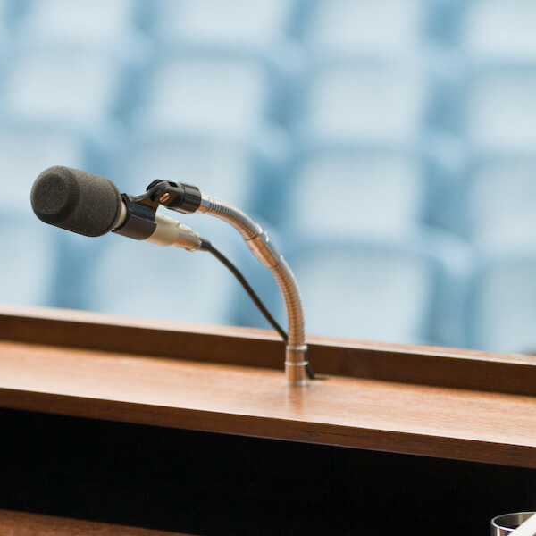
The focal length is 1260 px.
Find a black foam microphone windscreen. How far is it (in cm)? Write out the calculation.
Location: (76, 201)
Endpoints: (32, 187), (119, 214)
Size in pixels = sqrt((119 - 32)**2 + (214 - 187)**2) = 91 px
Physical size ~ 7.5 cm
Depth = focal length * physical size / size in pixels = 1260 * 7.5 / 91 = 103.8 cm
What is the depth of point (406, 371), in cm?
124.1
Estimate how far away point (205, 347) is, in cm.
131.9
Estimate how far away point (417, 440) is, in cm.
103.1
